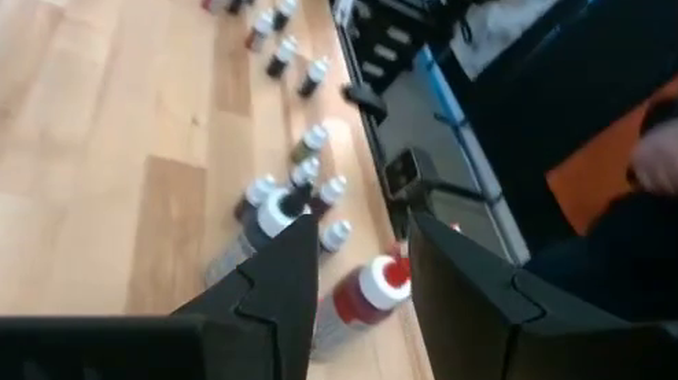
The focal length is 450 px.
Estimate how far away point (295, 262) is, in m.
0.078
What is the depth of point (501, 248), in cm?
211.5
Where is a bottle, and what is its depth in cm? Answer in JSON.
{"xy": [361, 302], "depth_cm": 25.7}
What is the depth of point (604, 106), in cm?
194.1
